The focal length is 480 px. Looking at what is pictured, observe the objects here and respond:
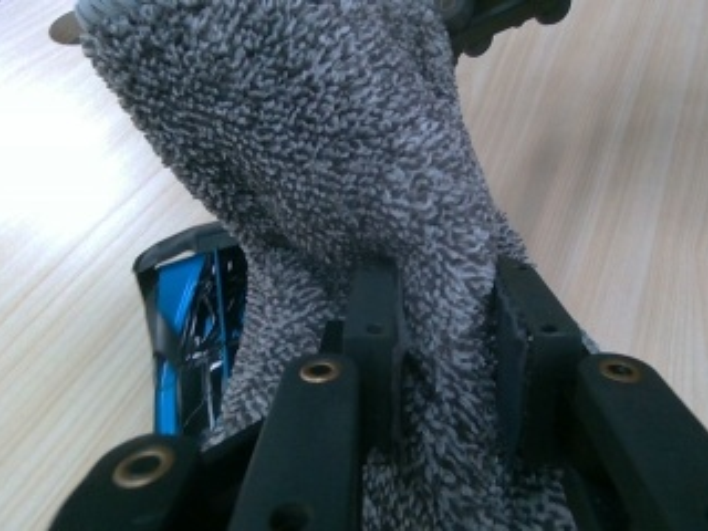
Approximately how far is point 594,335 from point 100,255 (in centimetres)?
24.0

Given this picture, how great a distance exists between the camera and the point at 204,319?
0.637 ft

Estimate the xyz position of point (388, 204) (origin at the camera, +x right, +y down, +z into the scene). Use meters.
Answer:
(0.007, -0.011, 0.090)

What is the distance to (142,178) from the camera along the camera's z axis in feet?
0.912

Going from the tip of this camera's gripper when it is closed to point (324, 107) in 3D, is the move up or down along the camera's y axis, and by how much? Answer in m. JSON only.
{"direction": "up", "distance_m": 0.036}

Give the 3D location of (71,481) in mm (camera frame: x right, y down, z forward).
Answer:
(-108, 83, 194)

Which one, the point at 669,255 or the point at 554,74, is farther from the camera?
the point at 554,74

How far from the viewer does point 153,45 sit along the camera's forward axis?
0.286 ft

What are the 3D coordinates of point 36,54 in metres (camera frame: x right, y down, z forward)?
(-0.218, -0.146, 0.350)

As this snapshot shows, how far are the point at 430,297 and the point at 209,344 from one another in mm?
123

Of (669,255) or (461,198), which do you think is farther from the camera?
(669,255)

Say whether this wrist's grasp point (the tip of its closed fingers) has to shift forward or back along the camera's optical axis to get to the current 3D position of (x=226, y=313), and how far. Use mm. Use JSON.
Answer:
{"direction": "forward", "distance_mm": 82}

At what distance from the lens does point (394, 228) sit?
9.1cm

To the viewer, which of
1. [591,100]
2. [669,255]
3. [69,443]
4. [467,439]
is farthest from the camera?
[591,100]

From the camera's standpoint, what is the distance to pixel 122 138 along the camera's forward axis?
29.7cm

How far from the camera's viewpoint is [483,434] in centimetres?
8.3

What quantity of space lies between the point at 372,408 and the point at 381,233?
0.034 m

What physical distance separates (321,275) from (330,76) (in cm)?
4.2

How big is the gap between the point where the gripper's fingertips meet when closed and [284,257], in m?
0.036

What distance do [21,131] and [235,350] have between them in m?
0.227

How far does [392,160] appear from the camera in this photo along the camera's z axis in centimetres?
8.9

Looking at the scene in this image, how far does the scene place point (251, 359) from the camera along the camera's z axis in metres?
0.106

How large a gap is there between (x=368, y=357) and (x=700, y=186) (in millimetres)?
259

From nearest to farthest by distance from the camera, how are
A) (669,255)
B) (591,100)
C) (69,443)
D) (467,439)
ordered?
(467,439) → (69,443) → (669,255) → (591,100)

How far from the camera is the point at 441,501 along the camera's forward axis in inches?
3.21

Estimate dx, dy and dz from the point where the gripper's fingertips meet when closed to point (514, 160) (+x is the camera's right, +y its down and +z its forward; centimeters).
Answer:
(7.1, -6.7, 15.1)

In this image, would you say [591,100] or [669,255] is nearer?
[669,255]
